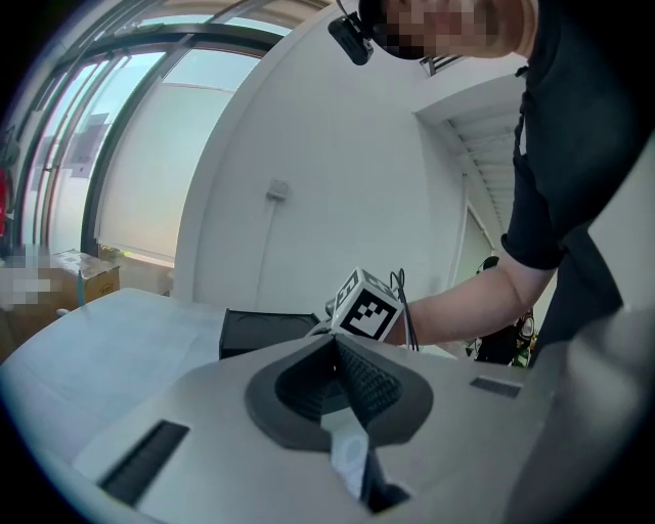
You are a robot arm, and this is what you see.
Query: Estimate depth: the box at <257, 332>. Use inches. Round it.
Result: It's about 12 in away.
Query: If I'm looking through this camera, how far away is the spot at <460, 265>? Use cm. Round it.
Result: 200 cm or so.
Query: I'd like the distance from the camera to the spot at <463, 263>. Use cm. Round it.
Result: Its depth is about 208 cm.
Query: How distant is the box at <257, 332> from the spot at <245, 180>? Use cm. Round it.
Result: Approximately 61 cm.
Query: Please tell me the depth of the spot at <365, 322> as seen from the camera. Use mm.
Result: It's 165 mm away.
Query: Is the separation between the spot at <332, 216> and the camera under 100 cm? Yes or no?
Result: yes
